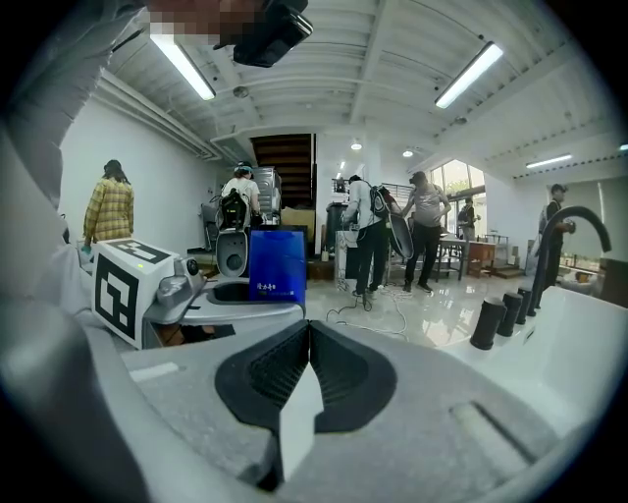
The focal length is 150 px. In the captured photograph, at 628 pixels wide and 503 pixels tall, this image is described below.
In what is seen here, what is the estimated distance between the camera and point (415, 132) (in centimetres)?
208.0

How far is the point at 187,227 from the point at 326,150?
3211 millimetres

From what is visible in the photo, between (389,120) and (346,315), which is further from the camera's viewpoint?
(389,120)

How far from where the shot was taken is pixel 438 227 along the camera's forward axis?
1662 millimetres

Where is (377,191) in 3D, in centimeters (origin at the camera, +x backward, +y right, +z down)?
(-140.1, 68.9, -59.4)

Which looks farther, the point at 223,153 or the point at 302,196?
the point at 302,196

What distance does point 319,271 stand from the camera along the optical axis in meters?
2.37

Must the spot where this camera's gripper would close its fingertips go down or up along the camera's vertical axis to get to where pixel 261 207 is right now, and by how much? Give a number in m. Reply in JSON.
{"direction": "up", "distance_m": 0.791}

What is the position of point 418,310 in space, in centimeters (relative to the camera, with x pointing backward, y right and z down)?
(-131.2, 115.5, 67.1)

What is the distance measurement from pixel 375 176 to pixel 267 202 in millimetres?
1909

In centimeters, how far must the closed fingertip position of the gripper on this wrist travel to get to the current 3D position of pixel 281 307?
2.2

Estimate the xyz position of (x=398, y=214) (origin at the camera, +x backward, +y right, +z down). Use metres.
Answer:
(-1.407, 0.930, -0.356)

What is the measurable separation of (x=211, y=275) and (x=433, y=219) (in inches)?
136.12

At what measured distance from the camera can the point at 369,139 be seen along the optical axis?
6.911ft

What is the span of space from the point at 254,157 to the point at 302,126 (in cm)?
160.0

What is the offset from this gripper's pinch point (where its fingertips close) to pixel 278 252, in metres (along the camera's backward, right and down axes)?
(-0.030, -0.024, -0.049)

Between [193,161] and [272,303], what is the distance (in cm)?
398.8

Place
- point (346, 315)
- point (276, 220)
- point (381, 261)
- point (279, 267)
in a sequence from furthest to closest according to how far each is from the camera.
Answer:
point (276, 220) > point (381, 261) > point (346, 315) > point (279, 267)

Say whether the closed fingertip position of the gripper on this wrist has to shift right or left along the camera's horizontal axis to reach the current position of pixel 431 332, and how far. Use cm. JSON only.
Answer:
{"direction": "right", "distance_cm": 104.8}

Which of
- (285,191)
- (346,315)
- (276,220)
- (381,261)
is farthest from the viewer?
(285,191)

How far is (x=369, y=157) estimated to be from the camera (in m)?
2.13

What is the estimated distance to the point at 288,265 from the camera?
0.14m

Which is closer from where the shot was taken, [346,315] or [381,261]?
[346,315]

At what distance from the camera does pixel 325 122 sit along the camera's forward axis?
6.803 ft

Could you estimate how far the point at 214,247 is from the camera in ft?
10.05

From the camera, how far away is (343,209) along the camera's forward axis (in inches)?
99.44

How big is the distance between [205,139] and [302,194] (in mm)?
2702
